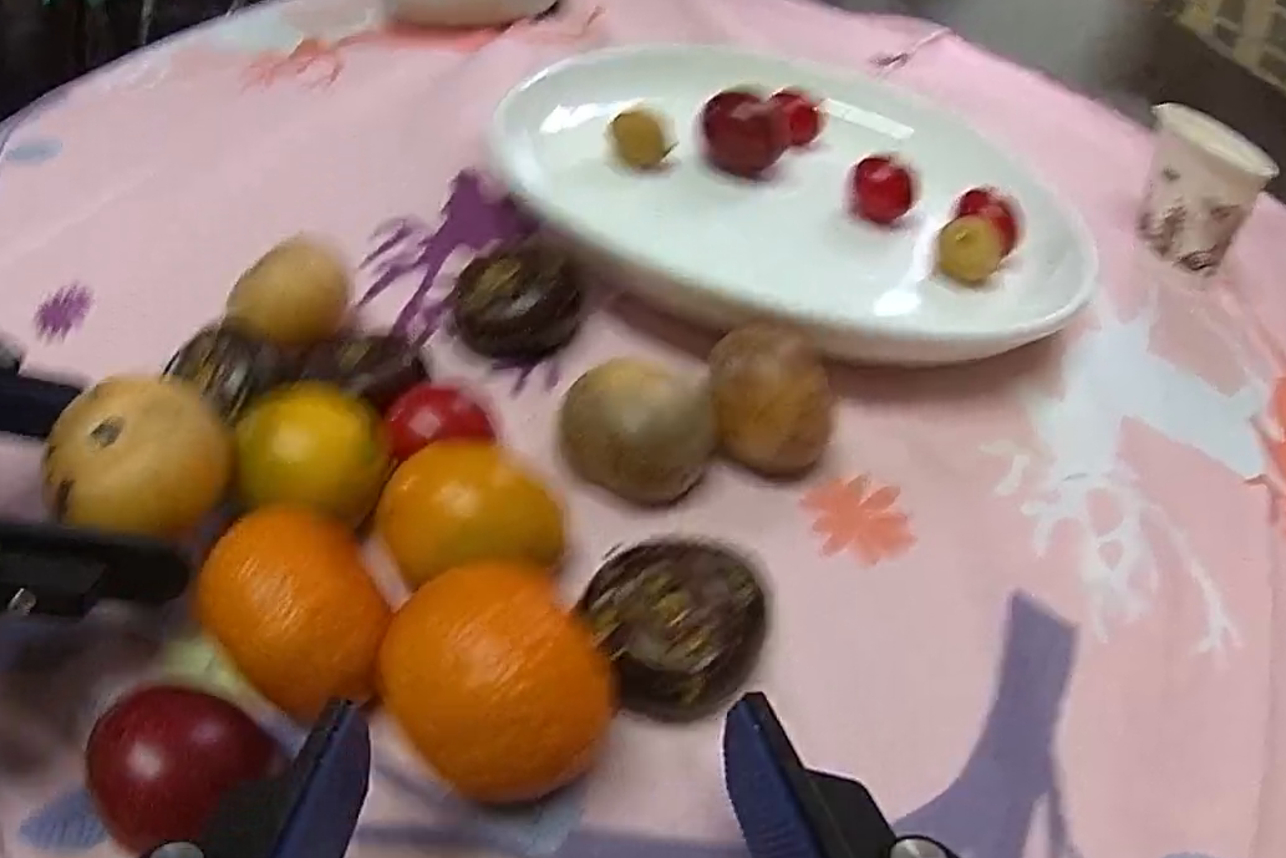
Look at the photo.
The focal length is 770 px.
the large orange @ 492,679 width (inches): 1.5
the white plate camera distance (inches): 10.7
